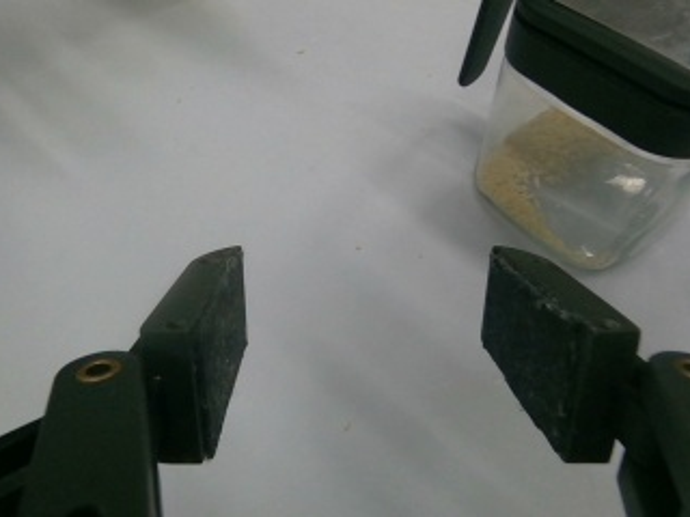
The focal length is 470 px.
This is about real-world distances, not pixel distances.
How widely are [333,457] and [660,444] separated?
11.2cm

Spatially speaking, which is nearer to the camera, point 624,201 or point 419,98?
point 624,201

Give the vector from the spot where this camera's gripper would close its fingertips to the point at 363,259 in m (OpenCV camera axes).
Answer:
(0.003, -0.006, 0.082)

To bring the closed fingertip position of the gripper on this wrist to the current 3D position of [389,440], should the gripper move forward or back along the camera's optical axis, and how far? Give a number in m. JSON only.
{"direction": "forward", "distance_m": 0.045}

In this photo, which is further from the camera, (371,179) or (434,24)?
(434,24)

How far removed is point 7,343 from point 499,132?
0.211 meters

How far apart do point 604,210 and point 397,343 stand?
0.085 metres

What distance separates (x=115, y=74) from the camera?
270 millimetres

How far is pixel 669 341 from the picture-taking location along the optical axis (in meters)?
0.170

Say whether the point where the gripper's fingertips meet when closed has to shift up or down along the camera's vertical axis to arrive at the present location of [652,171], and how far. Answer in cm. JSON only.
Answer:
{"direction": "up", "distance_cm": 3.2}

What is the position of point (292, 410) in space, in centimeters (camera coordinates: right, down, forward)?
(-1.9, 5.3, 16.4)

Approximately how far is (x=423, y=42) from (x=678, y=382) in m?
0.249

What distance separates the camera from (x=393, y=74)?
256 millimetres

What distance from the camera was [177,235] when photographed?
206 mm

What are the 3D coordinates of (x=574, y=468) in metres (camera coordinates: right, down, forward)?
(0.073, 0.067, 0.150)

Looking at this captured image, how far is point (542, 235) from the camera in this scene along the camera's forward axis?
0.187 m

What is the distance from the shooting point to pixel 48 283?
197 millimetres

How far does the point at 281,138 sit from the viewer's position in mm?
235

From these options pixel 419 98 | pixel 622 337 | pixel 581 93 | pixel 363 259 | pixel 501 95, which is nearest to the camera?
pixel 622 337

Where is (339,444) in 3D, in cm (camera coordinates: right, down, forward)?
(-0.2, 6.3, 15.7)

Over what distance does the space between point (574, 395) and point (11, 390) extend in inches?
7.60

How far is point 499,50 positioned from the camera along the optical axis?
26.1 centimetres

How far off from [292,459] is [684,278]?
0.162m

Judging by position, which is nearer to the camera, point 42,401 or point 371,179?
point 42,401

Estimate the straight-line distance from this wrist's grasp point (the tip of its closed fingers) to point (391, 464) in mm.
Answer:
74

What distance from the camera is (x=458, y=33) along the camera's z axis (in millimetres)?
272

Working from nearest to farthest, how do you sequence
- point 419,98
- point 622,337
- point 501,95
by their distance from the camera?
point 622,337, point 501,95, point 419,98
